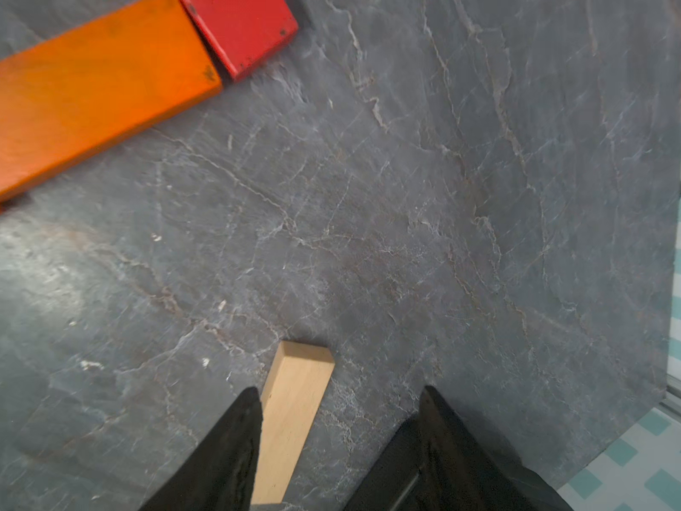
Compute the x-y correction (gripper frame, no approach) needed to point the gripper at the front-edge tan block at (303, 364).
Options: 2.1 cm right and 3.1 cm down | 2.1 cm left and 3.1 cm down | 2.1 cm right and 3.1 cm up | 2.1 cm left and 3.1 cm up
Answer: 2.1 cm left and 3.1 cm down
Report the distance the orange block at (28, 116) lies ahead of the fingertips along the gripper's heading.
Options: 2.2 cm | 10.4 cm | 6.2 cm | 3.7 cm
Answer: 3.7 cm
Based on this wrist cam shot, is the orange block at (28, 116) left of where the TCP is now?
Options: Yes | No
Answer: Yes
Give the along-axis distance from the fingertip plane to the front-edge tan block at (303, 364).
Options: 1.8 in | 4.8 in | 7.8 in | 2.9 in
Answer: 1.8 in
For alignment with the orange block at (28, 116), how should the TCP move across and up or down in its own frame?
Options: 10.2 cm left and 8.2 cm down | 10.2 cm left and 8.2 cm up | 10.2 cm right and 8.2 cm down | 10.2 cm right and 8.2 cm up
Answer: 10.2 cm left and 8.2 cm up
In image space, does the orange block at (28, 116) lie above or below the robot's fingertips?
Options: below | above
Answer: above
